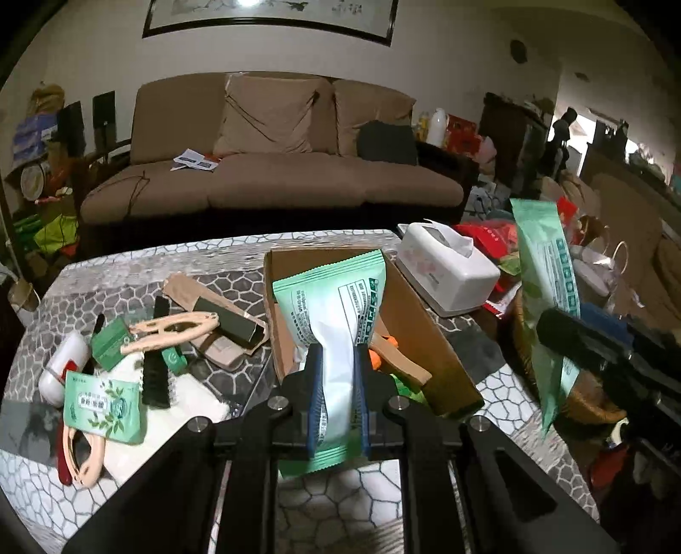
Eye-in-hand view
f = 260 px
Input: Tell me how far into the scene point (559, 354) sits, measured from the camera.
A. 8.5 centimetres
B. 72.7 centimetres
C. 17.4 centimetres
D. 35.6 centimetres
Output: A. 8.5 centimetres
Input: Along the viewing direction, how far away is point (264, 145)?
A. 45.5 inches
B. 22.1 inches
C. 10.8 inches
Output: A. 45.5 inches
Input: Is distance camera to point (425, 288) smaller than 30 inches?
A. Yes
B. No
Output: A. Yes
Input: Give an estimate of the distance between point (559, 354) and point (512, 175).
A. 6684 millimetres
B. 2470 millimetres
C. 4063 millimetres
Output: B. 2470 millimetres
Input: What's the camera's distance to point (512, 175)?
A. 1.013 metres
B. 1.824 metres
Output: B. 1.824 metres
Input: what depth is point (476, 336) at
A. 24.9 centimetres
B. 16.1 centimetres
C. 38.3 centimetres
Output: C. 38.3 centimetres
